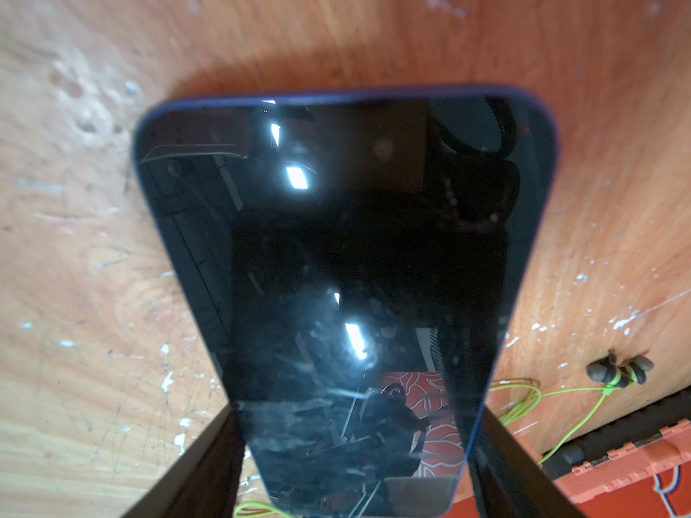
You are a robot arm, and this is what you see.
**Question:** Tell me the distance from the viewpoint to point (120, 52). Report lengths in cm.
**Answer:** 4.5 cm

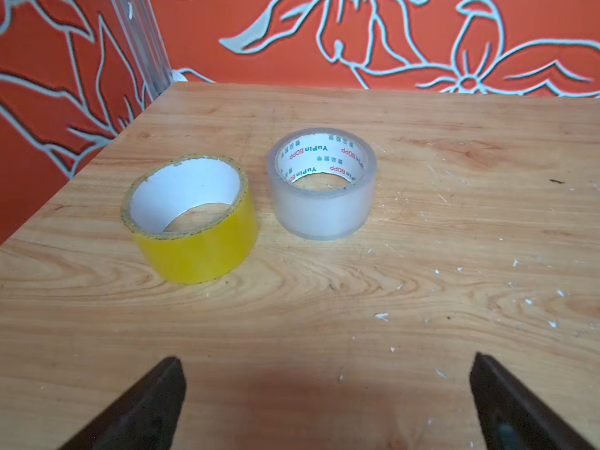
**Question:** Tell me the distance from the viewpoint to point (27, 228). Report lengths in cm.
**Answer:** 29.6 cm

